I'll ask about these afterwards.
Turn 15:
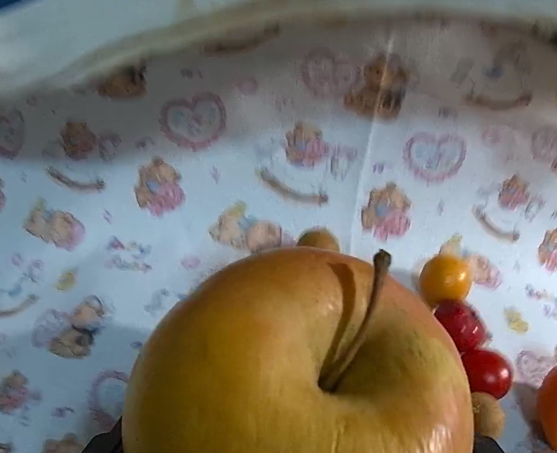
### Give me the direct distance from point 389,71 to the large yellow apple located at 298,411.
Around 6.3 inches

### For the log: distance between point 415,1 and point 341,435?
Around 4.7 inches

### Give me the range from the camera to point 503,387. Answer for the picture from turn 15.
Around 4.9 inches

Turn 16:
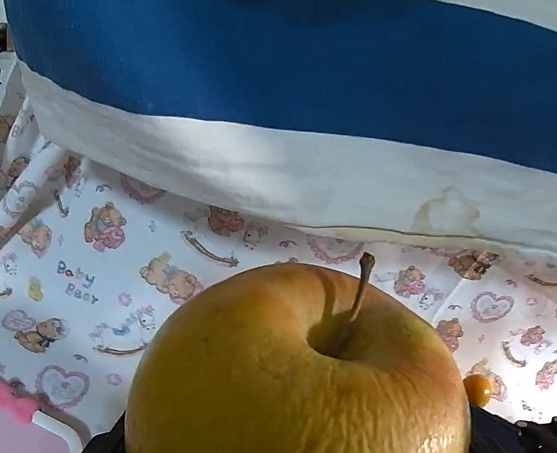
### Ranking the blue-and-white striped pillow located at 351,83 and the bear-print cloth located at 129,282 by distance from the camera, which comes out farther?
The bear-print cloth

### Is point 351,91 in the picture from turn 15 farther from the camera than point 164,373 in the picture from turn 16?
Yes

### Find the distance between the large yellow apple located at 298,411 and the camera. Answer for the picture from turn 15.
Around 2.3 inches

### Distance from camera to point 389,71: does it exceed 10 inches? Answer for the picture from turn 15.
No

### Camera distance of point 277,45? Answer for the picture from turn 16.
Around 4.8 inches

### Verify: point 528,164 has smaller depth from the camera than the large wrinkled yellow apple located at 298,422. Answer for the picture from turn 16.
No

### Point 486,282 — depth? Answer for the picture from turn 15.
Around 7.6 inches

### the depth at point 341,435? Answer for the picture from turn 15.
Around 2.2 inches

